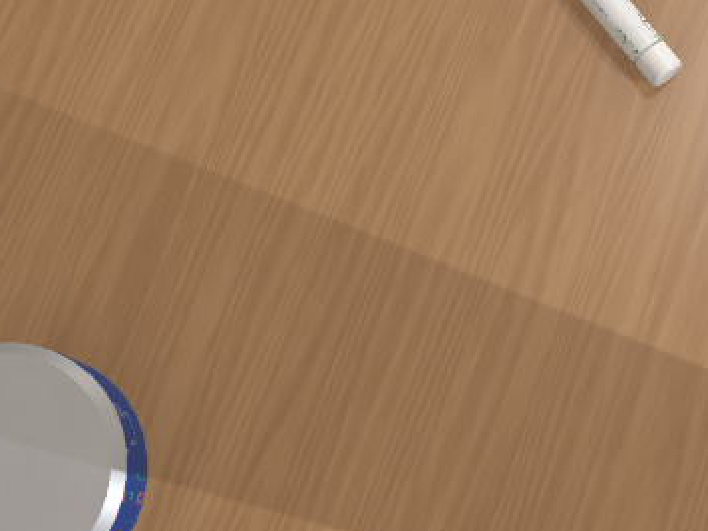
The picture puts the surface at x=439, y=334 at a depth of 47.0 cm.
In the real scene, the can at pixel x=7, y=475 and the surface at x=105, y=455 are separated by 3.2 cm, point to point.
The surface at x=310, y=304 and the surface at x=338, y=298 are 1.0 cm apart.
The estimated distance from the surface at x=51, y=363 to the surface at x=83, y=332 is 3.8 cm.
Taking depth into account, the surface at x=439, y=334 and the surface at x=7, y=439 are 14.9 cm apart.
